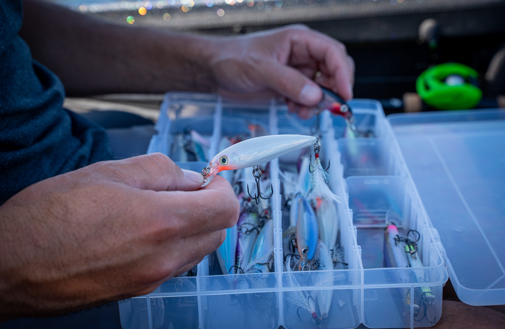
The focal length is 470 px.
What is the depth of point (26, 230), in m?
0.248
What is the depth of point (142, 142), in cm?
44.7
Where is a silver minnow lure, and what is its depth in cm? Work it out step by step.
Position in the image: (255, 153)
Edges: (201, 171), (316, 138)
Span in the image = sqrt((316 - 201)^2 + (171 - 138)^2) = 120 px
True span ≈ 7.8 cm
Depth = focal length * true span / span in the image = 470 * 7.8 / 120 = 30.6 cm
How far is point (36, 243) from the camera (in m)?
0.247
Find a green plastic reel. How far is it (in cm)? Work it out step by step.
Position in the image: (449, 87)
Edges: (415, 84), (481, 91)
Span in the image = sqrt((481 - 415)^2 + (91 - 84)^2) = 66 px
True span ≈ 9.2 cm
Depth = focal length * true span / span in the image = 470 * 9.2 / 66 = 65.5 cm
